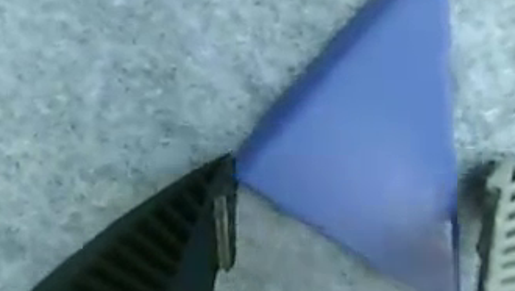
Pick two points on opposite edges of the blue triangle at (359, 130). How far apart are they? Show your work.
Real span ≈ 3.0 cm
Edges: (252, 133), (452, 128)
Apparent span = √((452 - 252)² + (133 - 128)²) = 200 px
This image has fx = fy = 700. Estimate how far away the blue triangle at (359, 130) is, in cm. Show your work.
Depth = focal length × real span / apparent span = 700 × 3.0 / 200 = 10.5 cm
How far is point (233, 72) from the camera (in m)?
0.109
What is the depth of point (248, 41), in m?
0.105
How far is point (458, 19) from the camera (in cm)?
10.1
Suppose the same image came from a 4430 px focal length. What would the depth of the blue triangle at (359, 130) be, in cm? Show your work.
Depth = focal length × real span / apparent span = 4430 × 3.0 / 200 = 66.5 cm
